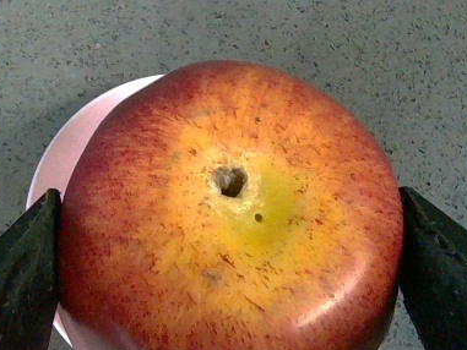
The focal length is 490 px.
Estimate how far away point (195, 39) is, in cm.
27.6
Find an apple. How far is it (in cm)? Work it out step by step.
Location: (231, 233)
Opposite edges: (60, 226), (402, 226)
Apparent size = 402 − 60 = 342 px
Real size ≈ 6.1 cm
Distance from the camera = focal length × real size ÷ apparent size = 490 × 6.1 ÷ 342 = 8.7 cm
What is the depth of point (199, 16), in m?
0.285
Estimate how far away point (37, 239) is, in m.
0.082
